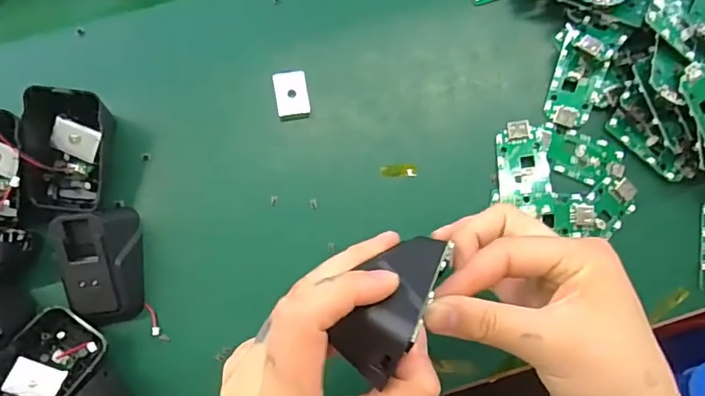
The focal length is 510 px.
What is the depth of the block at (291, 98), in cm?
33.6
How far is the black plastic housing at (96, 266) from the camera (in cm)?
30.5
